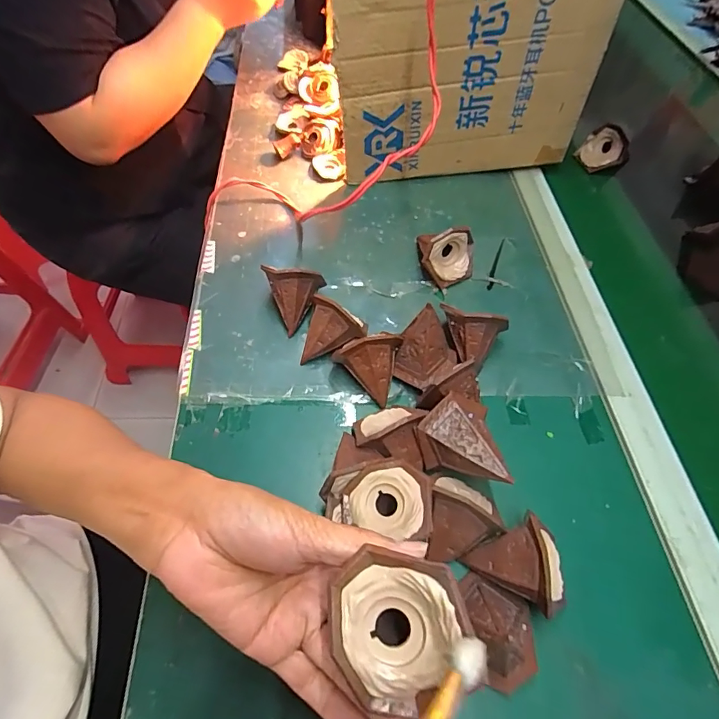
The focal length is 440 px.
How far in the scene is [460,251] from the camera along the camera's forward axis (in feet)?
1.630

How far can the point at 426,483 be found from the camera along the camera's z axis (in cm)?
32.0

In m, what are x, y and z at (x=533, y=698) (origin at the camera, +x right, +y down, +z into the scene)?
(0.114, 0.223, 0.319)

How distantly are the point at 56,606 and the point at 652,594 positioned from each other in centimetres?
46.9

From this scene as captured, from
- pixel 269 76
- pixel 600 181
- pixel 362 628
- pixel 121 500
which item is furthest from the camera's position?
pixel 269 76

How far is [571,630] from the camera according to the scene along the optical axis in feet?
1.126

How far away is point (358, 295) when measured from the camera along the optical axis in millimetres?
487

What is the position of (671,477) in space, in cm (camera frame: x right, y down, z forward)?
(26.5, 9.9, 40.8)

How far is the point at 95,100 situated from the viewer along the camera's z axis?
49.2 cm

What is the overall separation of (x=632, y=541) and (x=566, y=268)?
0.296 m

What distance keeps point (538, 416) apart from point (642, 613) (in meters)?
0.158

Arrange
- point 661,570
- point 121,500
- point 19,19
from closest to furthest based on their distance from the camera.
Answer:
1. point 121,500
2. point 661,570
3. point 19,19

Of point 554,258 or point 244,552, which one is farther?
point 554,258

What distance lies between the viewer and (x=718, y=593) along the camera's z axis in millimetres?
359

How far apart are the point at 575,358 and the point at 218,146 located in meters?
0.674

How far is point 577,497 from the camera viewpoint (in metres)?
0.391

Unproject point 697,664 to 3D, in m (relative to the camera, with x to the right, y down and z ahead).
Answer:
(0.231, 0.208, 0.337)

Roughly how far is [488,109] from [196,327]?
432 mm

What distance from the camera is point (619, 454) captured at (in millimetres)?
415

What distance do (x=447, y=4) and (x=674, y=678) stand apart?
60.1 cm

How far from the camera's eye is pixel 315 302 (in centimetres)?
42.6

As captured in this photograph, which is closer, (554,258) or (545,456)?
(545,456)
